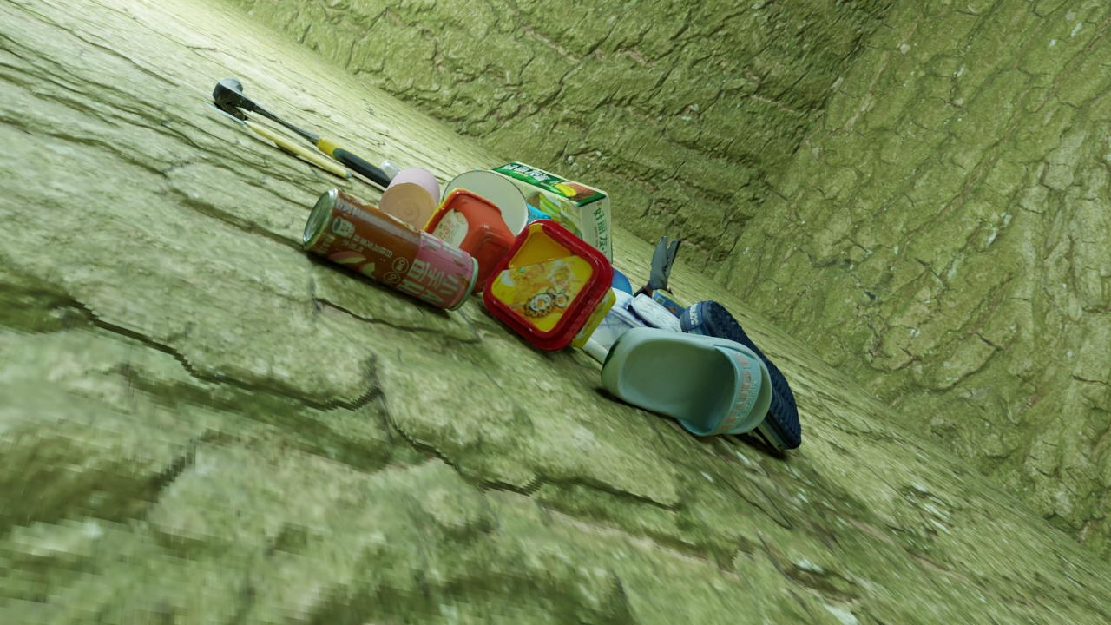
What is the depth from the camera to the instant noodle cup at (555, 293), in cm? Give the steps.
Edges: (581, 239), (515, 331)
Actual size parallel to the image plane: about 12.1 cm
Size in pixels = sqrt((581 - 515)^2 + (331 - 239)^2) = 113 px
Focal length: about 800 px
Distance from the camera = focal length * actual size / size in pixels = 800 * 12.1 / 113 = 85.7 cm
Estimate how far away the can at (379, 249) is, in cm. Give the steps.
Edges: (310, 213), (474, 286)
Actual size parallel to the image plane: about 15.8 cm
Size in pixels = sqrt((474 - 310)^2 + (286 - 213)^2) = 180 px
Distance from the camera = focal length * actual size / size in pixels = 800 * 15.8 / 180 = 70.2 cm
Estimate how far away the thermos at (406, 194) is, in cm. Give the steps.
Edges: (426, 169), (400, 220)
Actual size parallel to the image plane: about 7.0 cm
Size in pixels = sqrt((426 - 400)^2 + (220 - 169)^2) = 57 px
Distance from the camera = focal length * actual size / size in pixels = 800 * 7.0 / 57 = 98.2 cm
